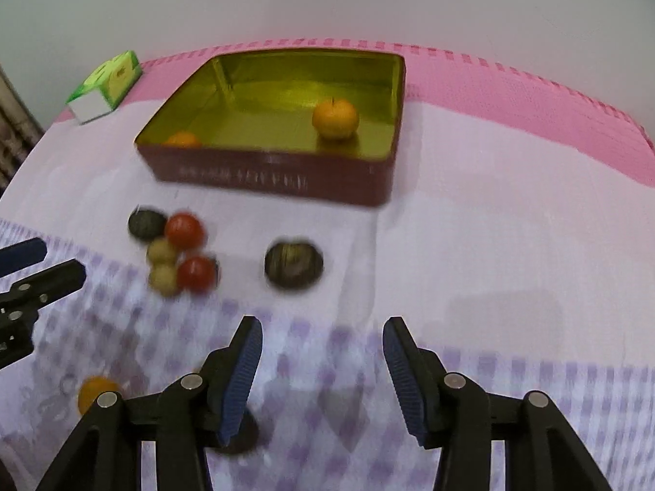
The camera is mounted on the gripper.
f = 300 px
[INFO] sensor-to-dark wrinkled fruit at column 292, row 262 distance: 0.19 metres
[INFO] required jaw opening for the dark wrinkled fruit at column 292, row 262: 0.04 metres
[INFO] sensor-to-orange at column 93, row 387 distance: 0.14 metres
